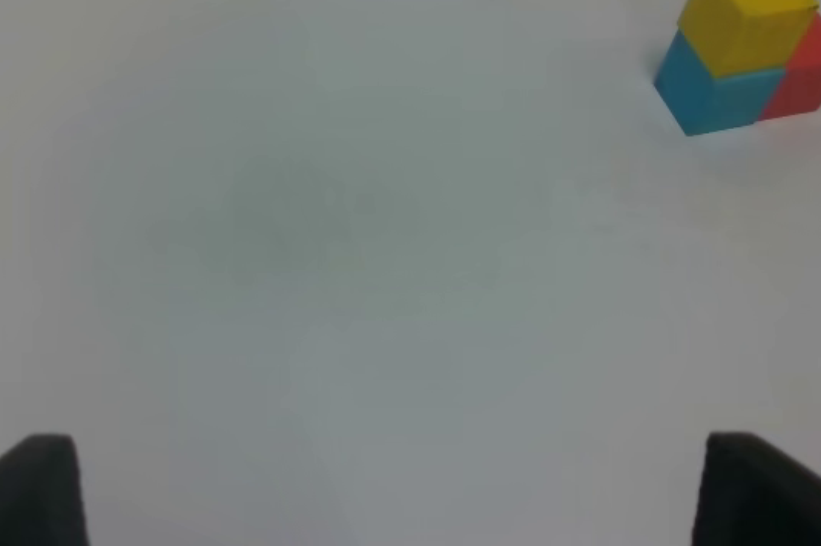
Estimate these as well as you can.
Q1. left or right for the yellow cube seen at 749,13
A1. Right.

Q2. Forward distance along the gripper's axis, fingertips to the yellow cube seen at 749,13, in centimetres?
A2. 31.2 centimetres.

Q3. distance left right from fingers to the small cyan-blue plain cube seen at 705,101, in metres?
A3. Right: 0.158 metres.

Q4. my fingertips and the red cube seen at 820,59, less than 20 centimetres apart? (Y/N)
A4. N.

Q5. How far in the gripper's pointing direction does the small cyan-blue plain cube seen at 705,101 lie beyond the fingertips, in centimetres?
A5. 33.8 centimetres.

